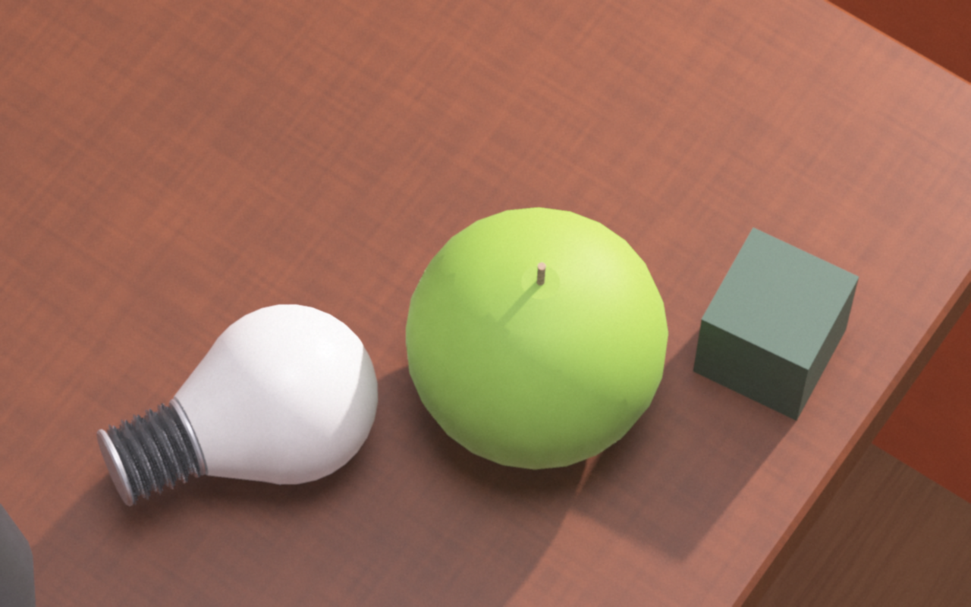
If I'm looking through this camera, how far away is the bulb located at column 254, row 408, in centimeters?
It's about 106.9 centimeters away.

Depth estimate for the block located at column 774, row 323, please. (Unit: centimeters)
Around 109.9 centimeters.

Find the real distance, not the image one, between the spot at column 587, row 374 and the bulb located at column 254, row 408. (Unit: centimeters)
Estimated: 10.0 centimeters.

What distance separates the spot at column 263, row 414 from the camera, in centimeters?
106.8 centimeters, roughly.

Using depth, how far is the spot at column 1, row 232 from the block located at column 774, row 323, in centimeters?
Roughly 25.1 centimeters in a straight line.

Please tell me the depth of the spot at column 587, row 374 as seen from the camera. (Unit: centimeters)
About 106.0 centimeters.

